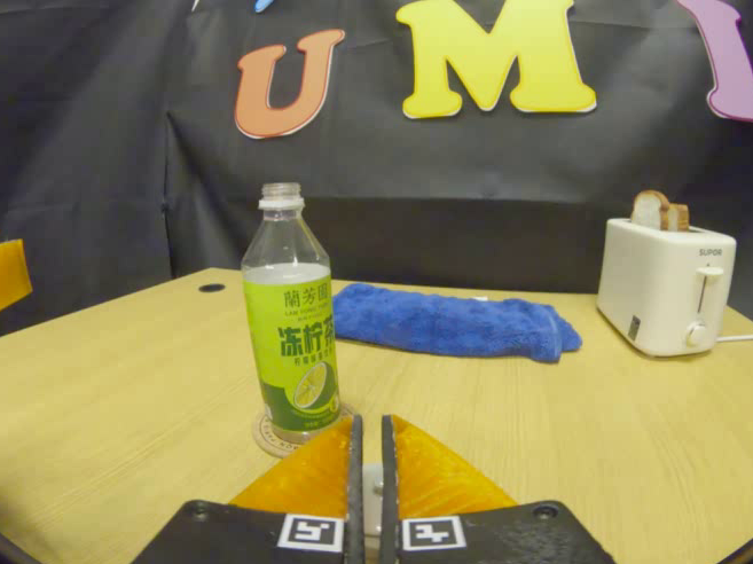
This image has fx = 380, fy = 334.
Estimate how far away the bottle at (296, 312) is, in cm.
24.4
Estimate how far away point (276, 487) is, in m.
0.089
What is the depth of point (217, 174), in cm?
87.7
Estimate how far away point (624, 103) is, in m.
0.436
